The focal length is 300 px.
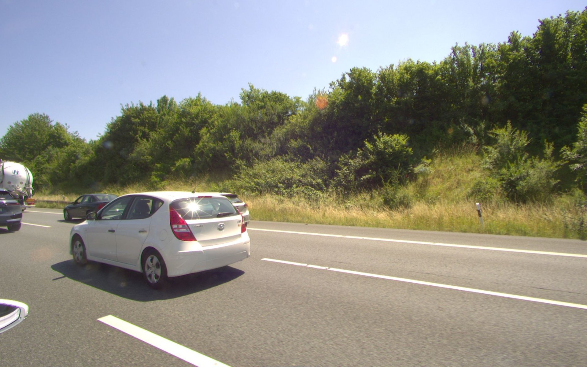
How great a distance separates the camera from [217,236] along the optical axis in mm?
4771

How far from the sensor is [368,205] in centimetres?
1631

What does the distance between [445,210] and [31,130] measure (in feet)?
225

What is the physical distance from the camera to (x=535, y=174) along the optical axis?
13104mm

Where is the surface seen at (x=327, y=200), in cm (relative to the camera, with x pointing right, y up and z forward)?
(201, -65, 1807)

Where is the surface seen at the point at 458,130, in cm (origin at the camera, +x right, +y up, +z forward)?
(1107, 377, 2020)

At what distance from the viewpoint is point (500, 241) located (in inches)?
346

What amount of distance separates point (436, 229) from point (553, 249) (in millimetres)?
3968

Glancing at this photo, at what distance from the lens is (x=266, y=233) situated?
10648 millimetres

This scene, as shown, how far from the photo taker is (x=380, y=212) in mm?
15870

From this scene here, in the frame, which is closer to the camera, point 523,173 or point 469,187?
point 523,173

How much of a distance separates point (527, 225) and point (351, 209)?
8220 mm

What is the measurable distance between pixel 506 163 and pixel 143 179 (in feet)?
112

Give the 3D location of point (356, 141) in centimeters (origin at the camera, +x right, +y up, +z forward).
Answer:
(499, 367, 2386)

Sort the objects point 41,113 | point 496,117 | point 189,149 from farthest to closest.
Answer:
point 41,113 > point 189,149 > point 496,117

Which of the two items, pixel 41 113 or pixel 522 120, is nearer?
pixel 522 120

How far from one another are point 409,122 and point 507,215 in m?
14.5

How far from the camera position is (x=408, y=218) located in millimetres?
12818

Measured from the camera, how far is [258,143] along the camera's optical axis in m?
27.9

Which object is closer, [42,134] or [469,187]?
[469,187]

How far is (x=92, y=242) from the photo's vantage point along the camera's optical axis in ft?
18.9

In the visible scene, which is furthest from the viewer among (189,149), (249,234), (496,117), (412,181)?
(189,149)

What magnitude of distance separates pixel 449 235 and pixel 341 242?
12.9 ft
